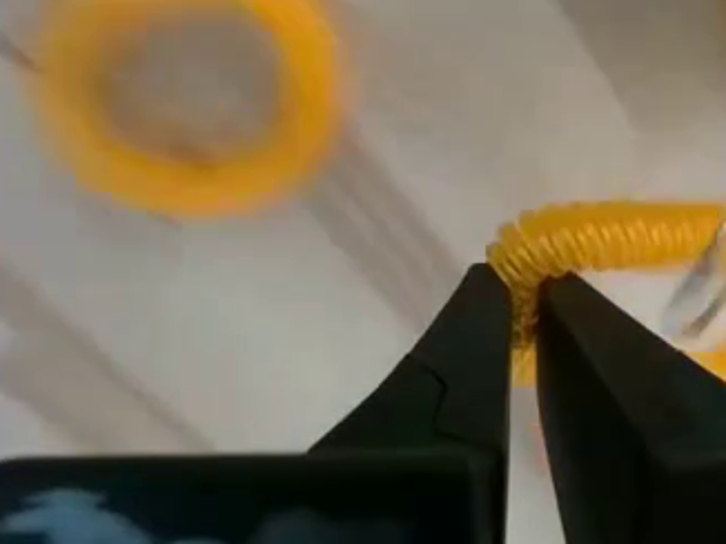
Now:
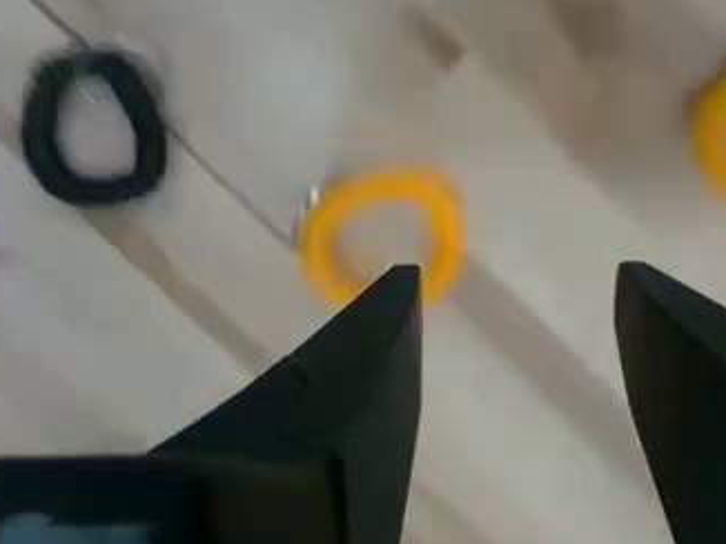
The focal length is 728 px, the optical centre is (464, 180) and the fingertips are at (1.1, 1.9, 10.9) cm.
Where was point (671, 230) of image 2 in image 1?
[681, 124]
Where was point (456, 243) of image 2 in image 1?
[325, 96]
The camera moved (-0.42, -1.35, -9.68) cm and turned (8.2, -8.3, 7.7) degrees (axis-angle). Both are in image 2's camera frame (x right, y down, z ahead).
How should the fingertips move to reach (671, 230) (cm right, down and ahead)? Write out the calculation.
In image 1: (681, 124)
Lens distortion: small
Corrected for the turn = (681, 124) rotated by (-8.2, 8.3, -7.7) degrees = (798, 191)
Shift in x = 798 − 671 = 127 px
Pixels from centre = 798 − 464 = 334 px
Depth = (focal length × move right − pixels from centre × move ahead) / shift = (728 × (-0.42) − 334 × (-9.68)) / 127 = (-305.76 − (-3233.12)) / 127 = 2927.36 / 127 = 23.1 cm
Right of the camera = (x − centre x) × depth / focal length = (671 − 464) × 23.1 / 728 = 6.6 cm
Down from the camera = (y − centre y) × depth / focal length = (230 − 180) × 23.1 / 728 = 1.6 cm
Offset = (right, down, depth) − fingertips = (6.6, 1.6, 23.1) − (1.1, 1.9, 10.9) = (5.5, -0.3, 12.2) cm
Between the fingers? no
